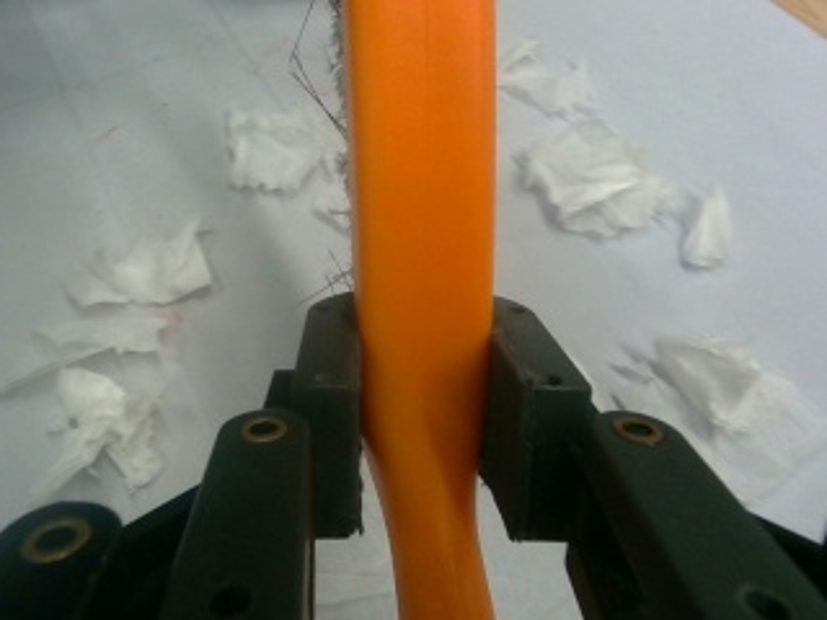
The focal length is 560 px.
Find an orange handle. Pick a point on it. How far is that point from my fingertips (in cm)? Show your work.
Where the fingertips would meet: pixel (410, 342), depth: about 11.2 cm
Orange handle: pixel (422, 42), depth: about 7.8 cm
Forward = object depth - fingertip depth = 7.8 - 11.2 = -3.4 cm
Right of the fingertips: about -0.1 cm
Down from the fingertips: about -4.4 cm
Total distance = sqrt(forward^2 + right^2 + down^2) = sqrt((-3.4)^2 + (-0.1)^2 + (-4.4)^2) = 5.6 cm
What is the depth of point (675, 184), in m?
0.26
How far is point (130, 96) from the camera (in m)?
0.28
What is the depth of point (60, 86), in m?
0.28
